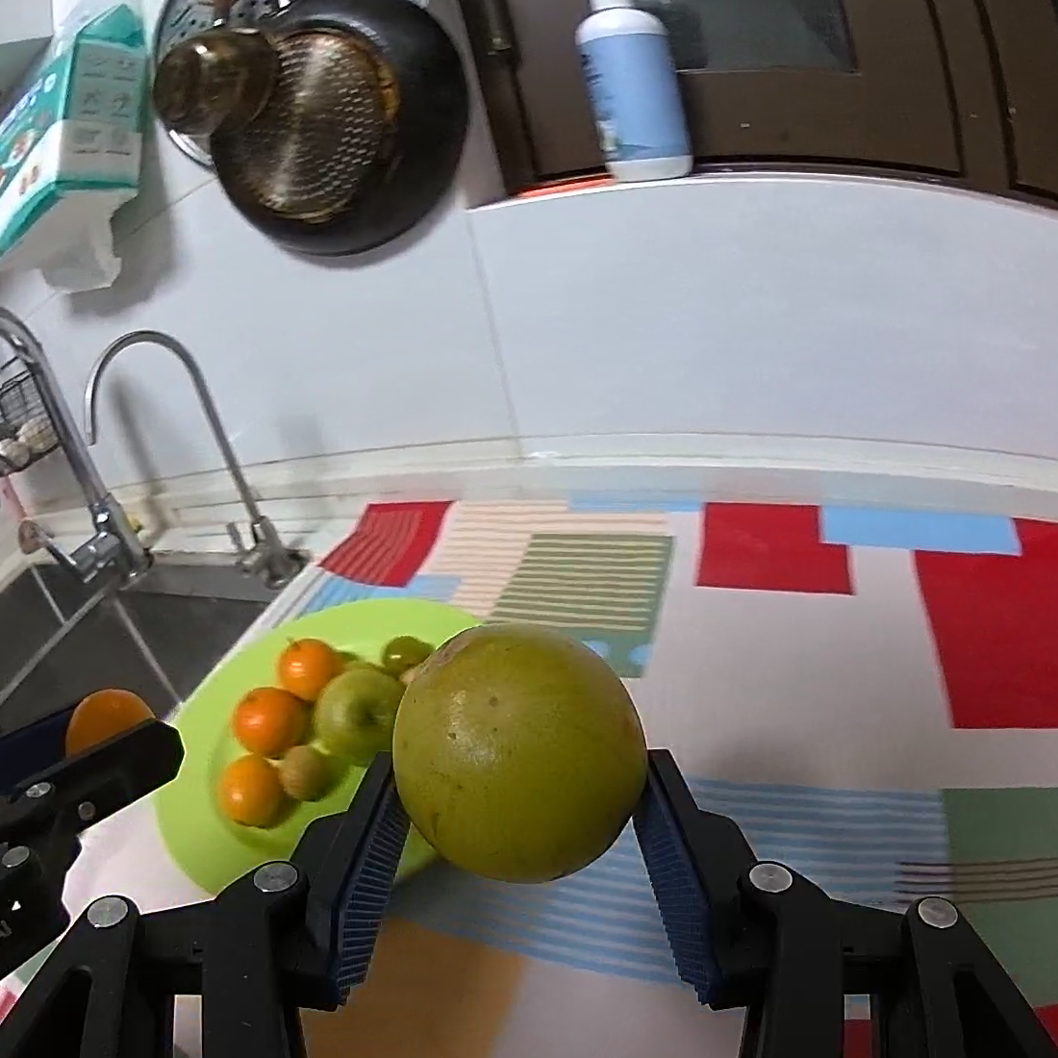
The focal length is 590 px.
If the camera's view of one object were obstructed by the other after lining them up, which would be getting obstructed, the green apple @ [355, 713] or the yellow-green fruit @ [520, 747]?
(1) the yellow-green fruit
(2) the green apple
2
Rotate the picture 270 degrees clockwise. Does the yellow-green fruit @ [520, 747] end up above or below the green apple?
(1) below
(2) above
2
If the image's left-right axis were kept as is, which side of the green apple would the yellow-green fruit @ [520, 747] be on: right or left?
(1) right
(2) left
1
